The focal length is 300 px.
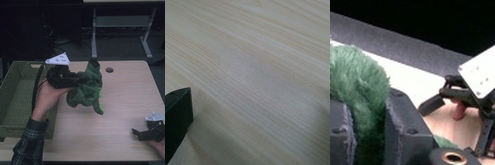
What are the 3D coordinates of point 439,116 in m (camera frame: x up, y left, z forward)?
(-0.055, -0.041, 0.502)

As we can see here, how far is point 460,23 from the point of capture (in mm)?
1373

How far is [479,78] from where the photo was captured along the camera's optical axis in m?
0.392

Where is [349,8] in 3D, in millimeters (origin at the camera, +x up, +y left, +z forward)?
(365, 307, 1445)

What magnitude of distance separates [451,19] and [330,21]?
0.627 meters

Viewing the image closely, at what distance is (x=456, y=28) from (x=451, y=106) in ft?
3.001

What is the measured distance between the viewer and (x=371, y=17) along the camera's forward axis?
1.453m

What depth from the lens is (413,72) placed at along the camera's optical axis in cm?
56.9

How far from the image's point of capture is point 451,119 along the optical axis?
19.86 inches

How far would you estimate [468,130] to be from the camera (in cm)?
49.5

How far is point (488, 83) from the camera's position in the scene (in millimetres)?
382

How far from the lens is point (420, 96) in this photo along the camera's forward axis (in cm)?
52.5

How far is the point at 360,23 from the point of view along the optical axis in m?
1.583

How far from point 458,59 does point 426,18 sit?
0.285m

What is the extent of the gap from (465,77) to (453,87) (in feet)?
0.273

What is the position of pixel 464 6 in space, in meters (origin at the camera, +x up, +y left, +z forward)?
(0.313, -0.201, 1.318)
